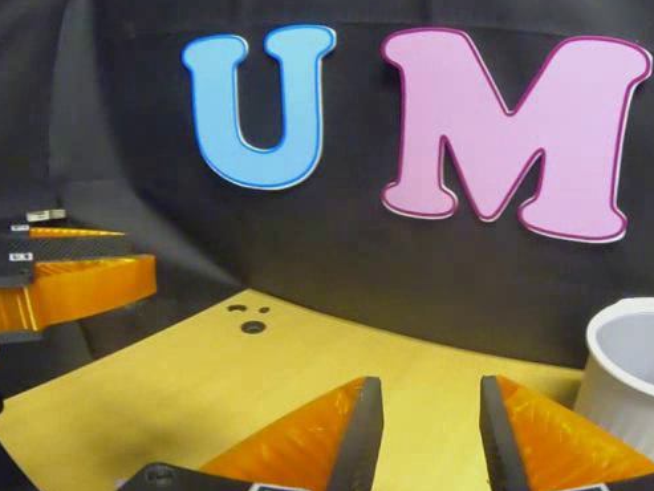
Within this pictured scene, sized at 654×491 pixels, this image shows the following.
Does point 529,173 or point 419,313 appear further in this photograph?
point 419,313

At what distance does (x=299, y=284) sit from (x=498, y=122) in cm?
50.7

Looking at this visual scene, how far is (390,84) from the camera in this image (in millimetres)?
525

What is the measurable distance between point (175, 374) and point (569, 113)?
2.350ft

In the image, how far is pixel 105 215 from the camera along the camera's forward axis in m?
0.85

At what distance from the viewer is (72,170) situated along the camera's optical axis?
2.670 feet

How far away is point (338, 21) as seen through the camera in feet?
1.70

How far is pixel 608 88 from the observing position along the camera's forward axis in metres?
0.38

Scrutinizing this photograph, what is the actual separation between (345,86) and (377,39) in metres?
0.09

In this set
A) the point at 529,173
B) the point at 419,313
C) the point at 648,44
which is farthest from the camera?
the point at 419,313

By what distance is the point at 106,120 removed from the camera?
79.1cm

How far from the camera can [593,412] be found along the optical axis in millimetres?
356

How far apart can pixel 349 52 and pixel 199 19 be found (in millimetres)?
330

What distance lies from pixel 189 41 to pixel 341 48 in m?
0.33

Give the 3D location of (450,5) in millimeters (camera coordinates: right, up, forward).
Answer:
(136, 332, 427)

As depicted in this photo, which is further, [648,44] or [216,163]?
[216,163]

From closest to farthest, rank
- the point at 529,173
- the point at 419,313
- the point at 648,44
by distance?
the point at 648,44 → the point at 529,173 → the point at 419,313

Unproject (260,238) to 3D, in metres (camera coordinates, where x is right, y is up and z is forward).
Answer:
(-0.127, 0.014, 0.805)

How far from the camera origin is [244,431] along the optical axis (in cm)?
52.4

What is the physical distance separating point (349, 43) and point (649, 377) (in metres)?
0.68

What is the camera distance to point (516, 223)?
528 millimetres

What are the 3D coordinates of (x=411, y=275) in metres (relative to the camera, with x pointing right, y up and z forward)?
(0.134, -0.055, 0.670)
